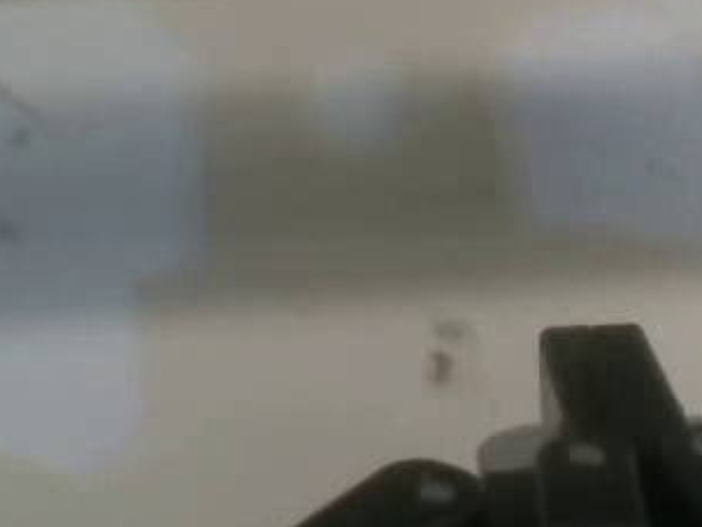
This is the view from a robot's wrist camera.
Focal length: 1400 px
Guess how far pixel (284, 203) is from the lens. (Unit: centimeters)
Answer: Somewhere near 32.7 centimeters.
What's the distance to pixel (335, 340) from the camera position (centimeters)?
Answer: Around 31.1 centimeters.
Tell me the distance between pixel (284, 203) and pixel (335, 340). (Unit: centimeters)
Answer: roughly 3.7 centimeters
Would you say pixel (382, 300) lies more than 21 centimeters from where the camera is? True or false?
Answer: True
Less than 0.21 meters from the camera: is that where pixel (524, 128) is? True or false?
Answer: False
